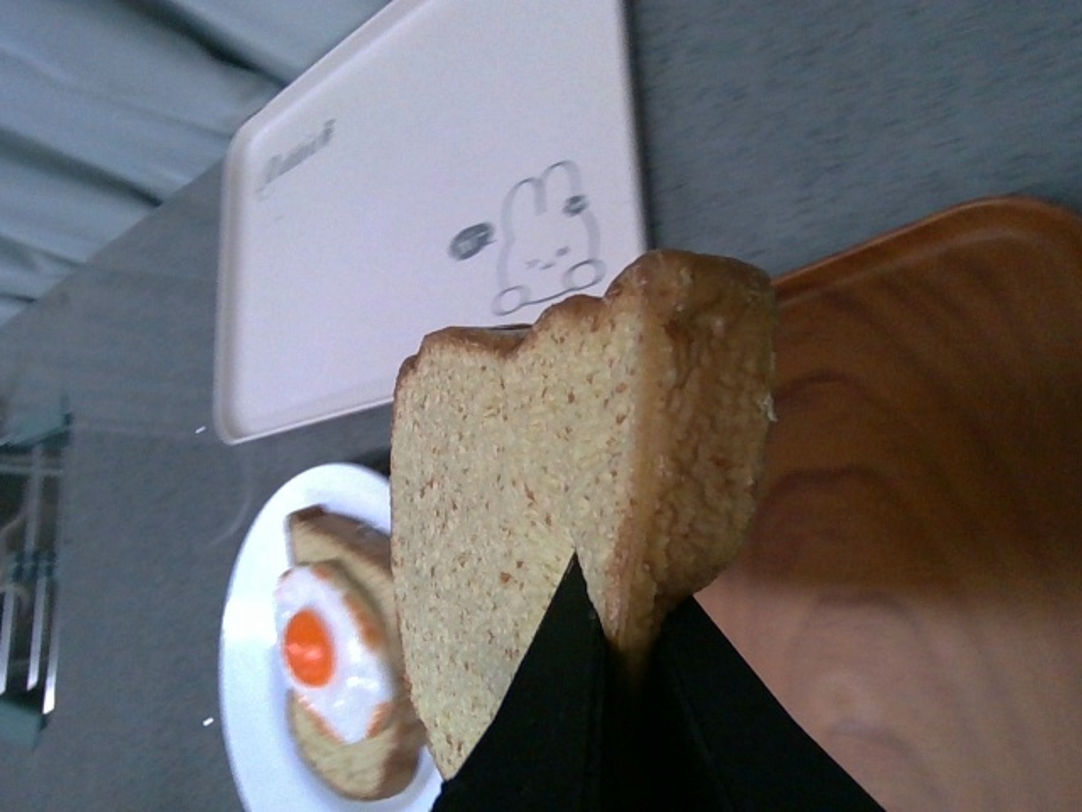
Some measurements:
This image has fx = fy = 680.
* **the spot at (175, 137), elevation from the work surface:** 0.04 m
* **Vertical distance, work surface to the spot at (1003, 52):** 0.00 m
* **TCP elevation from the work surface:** 0.17 m
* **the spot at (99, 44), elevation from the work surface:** 0.12 m
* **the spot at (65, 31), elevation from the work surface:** 0.14 m
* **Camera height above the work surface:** 0.25 m
